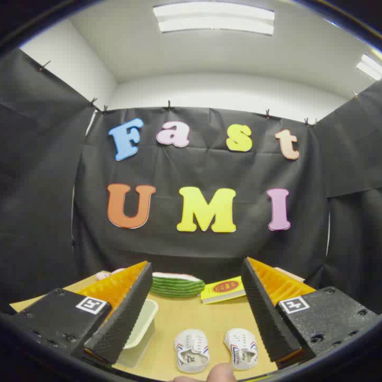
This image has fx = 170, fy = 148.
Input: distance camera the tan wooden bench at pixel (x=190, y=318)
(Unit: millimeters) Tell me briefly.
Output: 478 mm or so.
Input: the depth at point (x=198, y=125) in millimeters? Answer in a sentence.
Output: It's roughly 1072 mm from the lens.
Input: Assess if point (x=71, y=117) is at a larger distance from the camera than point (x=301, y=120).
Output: No
